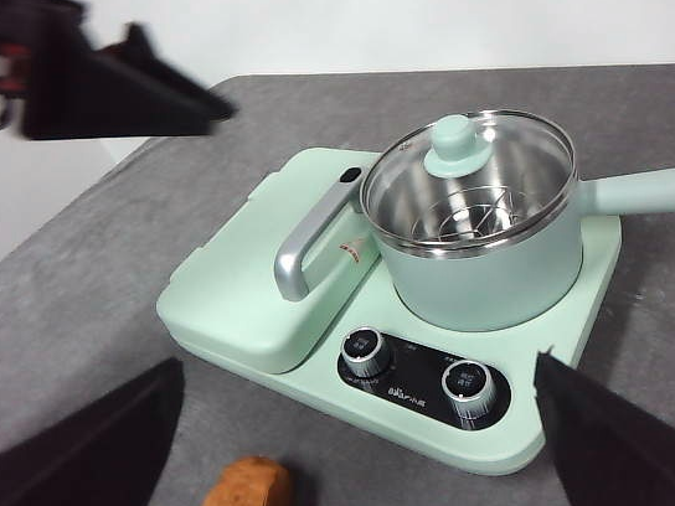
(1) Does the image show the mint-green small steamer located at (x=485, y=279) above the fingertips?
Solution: Yes.
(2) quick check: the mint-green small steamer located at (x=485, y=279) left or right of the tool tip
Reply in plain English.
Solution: To reach the mint-green small steamer located at (x=485, y=279), the hand has to go right.
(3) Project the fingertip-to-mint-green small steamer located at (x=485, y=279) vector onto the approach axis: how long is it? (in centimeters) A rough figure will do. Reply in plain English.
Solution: Along the gripper's pointing direction, the mint-green small steamer located at (x=485, y=279) lies ahead of the fingertips by 24 cm.
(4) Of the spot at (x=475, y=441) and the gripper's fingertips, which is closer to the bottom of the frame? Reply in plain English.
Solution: The spot at (x=475, y=441) is closer to the bottom edge than the gripper's fingertips.
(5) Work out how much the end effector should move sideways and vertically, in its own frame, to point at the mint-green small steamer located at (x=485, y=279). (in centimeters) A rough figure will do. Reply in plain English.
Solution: The alignment correction needed for the mint-green small steamer located at (x=485, y=279) in the gripper's frame is 8 cm to the right and 9 cm down.
